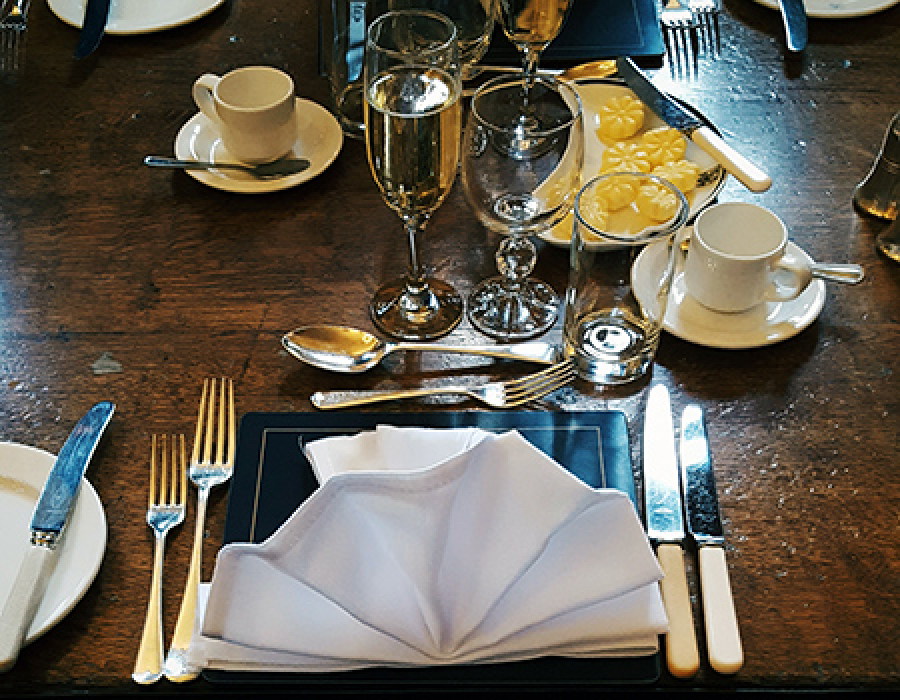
- camera-to-pixel [779, 27] distance: 128.5 cm.
- the dinner knife seen at [669, 531] camera distance: 89.7 cm.
- the fan-folded napkin seen at [435, 563] → the wine glass seen at [413, 155] length: 25.4 cm.
- depth reading for the wine glass seen at [413, 155]: 95.9 cm.
- depth reading for the fork seen at [205, 479]: 93.5 cm.
- the fan-folded napkin seen at [435, 563] depth (from camera): 84.8 cm.
- depth reading for pixel [139, 107]: 122.5 cm.
